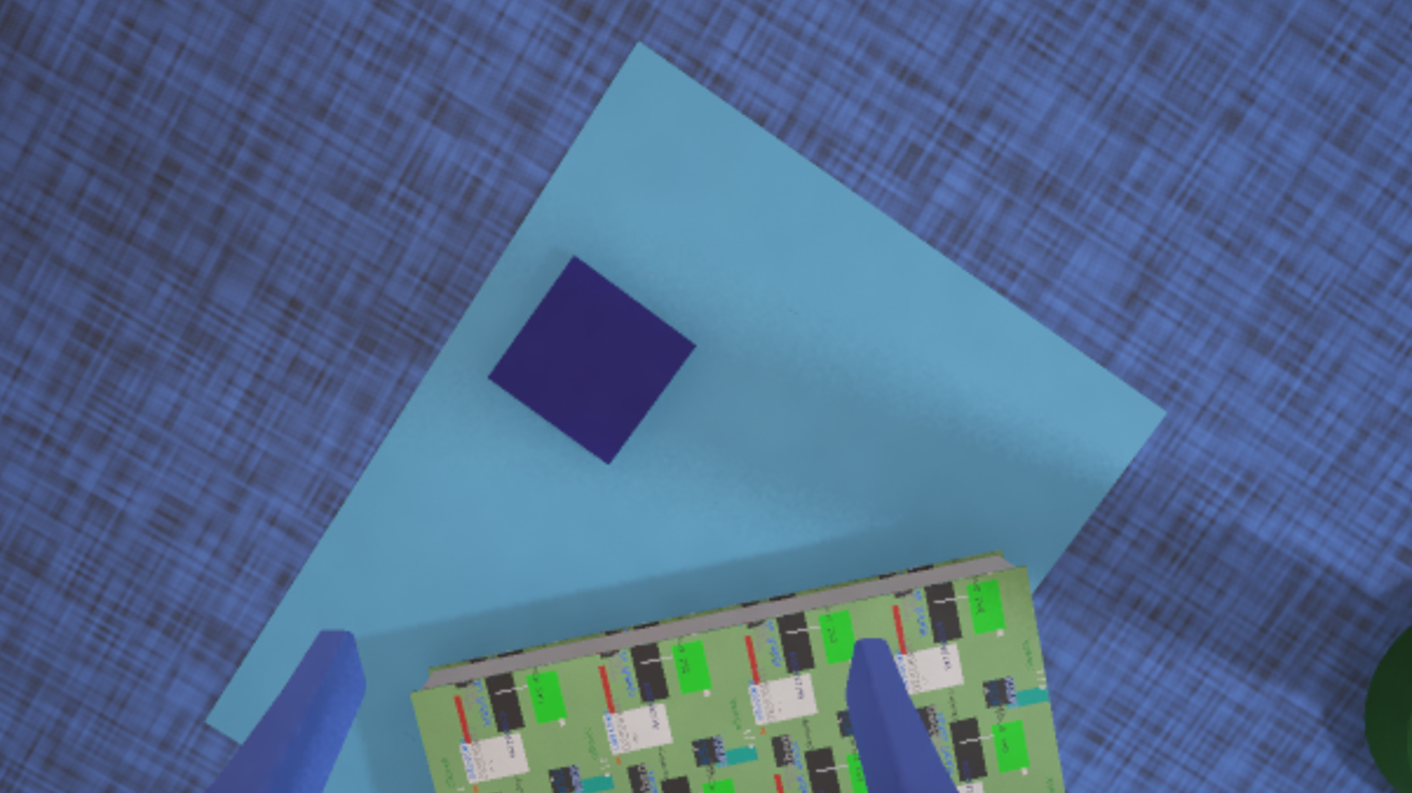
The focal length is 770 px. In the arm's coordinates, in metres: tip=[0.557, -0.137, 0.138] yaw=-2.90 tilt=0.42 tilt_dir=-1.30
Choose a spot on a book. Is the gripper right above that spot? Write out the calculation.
Book: pixel (740, 784)
Spot straight below the gripper: (642, 492)
Error right in the image ≈ 0.037 m
Error up in the image ≈ -0.103 m
Image right, in the arm's axes = (cos(yaw), sin(yaw)) = (cos(-2.90), sin(-2.90)) = (-0.971, -0.239)
Image up, in the arm's axes = (-sin(yaw), cos(yaw)) = (0.239, -0.971)
Move = error right · image right + error up · image up = 0.037 · (-0.971, -0.239) + (-0.103) · (0.239, -0.971) = (-0.061, 0.091) m
New position = tip + move = (0.557, -0.137) + (-0.061, 0.091) = (0.496, -0.046) m
Distance to move = √((-0.061)² + 0.091²) = 0.110 m
Lined up (within 0.02 m)? 0.110 ≥ 0.02, so no
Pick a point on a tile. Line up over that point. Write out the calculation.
Tile: pixel (592, 360)
Spot straight below the gripper: (642, 492)
Error right in the image ≈ -0.020 m
Error up in the image ≈ 0.050 m
Image right, in the arm's axes = (cos(yaw), sin(yaw)) = (cos(-2.90), sin(-2.90)) = (-0.971, -0.239)
Image up, in the arm's axes = (-sin(yaw), cos(yaw)) = (0.239, -0.971)
Move = error right · image right + error up · image up = -0.020 · (-0.971, -0.239) + 0.050 · (0.239, -0.971) = (0.031, -0.044) m
New position = tip + move = (0.557, -0.137) + (0.031, -0.044) = (0.588, -0.181) m
Distance to move = √(0.031² + (-0.044)²) = 0.054 m
Already lined up (within 0.02 m)? 0.054 ≥ 0.02, so no
